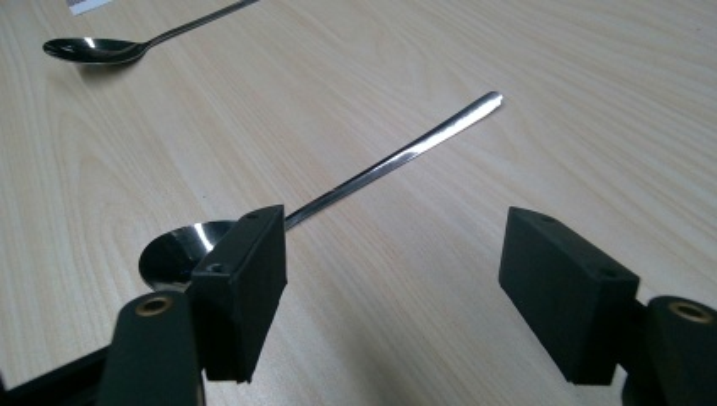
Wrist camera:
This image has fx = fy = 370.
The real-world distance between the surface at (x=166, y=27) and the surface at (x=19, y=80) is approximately 3.8 inches.
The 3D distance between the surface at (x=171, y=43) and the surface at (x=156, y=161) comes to 3.9 inches.
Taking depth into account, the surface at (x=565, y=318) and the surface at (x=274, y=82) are 7.6 inches apart.
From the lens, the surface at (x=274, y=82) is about 8.5 inches away.
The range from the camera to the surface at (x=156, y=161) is 7.5 inches.
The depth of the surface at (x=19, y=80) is 9.2 inches.
